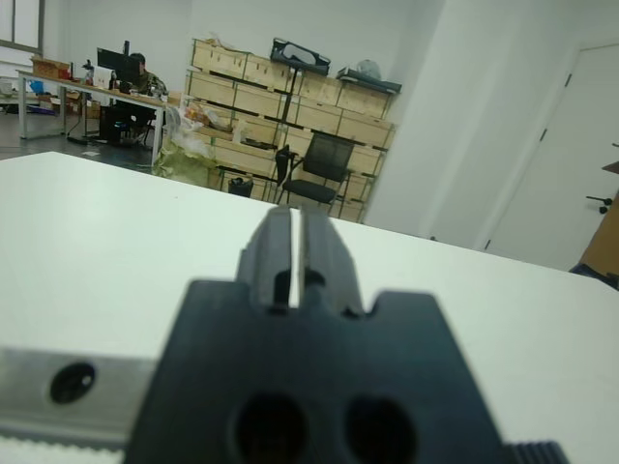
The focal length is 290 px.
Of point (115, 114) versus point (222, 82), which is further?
point (115, 114)

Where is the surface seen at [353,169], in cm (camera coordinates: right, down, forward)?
(57.5, -60.4, 269.6)

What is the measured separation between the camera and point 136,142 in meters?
3.294

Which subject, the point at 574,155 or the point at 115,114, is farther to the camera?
the point at 115,114

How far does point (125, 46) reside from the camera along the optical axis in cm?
311.0

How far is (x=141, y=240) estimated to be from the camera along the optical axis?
34.3 centimetres

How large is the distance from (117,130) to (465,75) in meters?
3.450

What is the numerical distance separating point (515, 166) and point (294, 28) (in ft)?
7.870

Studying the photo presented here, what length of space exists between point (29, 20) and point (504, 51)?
499.5cm

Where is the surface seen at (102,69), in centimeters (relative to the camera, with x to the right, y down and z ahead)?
(-177.9, -153.6, 263.7)

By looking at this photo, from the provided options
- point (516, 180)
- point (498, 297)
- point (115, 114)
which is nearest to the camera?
point (498, 297)

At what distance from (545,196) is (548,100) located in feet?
2.654

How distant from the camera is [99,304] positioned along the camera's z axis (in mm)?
240

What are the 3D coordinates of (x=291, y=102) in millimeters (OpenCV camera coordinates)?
(-10, -1187, 2593)

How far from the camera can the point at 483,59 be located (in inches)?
85.77

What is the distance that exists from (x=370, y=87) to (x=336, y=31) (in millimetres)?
751

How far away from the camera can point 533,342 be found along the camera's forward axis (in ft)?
1.141

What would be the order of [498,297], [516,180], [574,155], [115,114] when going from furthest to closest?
[115,114]
[516,180]
[574,155]
[498,297]

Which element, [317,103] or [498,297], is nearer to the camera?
[498,297]

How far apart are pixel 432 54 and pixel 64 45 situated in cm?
386.1

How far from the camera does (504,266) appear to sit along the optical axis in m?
0.586

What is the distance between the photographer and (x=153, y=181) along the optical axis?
530 millimetres

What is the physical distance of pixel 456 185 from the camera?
2.504 meters
